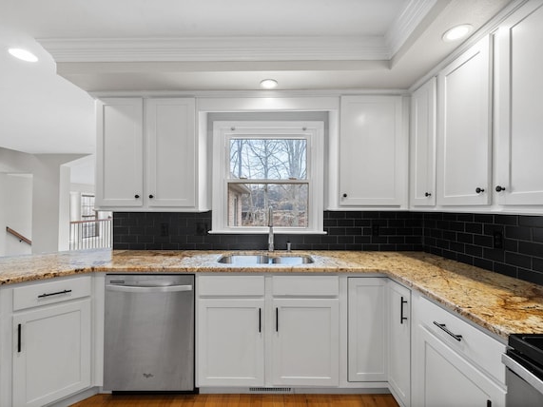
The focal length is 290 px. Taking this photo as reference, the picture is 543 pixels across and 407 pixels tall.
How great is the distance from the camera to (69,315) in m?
1.87

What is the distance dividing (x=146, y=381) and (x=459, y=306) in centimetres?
197

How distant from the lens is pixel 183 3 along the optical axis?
1.69m

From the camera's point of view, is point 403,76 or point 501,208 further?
point 403,76

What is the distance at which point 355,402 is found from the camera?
6.40ft

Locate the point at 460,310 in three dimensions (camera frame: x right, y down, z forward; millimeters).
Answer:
(777, 440, 1192)

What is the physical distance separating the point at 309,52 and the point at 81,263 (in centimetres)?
219

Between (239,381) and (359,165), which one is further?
(359,165)

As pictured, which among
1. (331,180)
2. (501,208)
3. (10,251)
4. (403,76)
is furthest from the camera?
(10,251)

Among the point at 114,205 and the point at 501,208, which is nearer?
the point at 501,208

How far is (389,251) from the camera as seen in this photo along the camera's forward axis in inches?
104

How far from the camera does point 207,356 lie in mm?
1969

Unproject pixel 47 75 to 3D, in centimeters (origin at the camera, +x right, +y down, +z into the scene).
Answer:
(-198, -113, 255)

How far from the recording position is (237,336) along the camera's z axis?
6.45 ft

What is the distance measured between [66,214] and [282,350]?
262 inches

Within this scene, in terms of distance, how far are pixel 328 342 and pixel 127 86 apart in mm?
2428

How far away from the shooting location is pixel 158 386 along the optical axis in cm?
197

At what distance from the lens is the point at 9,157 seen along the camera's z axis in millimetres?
6174

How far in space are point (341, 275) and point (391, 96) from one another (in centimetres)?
147

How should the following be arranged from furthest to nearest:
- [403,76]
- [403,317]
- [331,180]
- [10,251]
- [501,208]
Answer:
[10,251] > [331,180] > [403,76] > [403,317] > [501,208]

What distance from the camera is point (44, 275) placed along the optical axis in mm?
1750

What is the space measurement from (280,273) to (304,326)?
40cm

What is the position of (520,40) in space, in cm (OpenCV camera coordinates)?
(109, -72, 128)
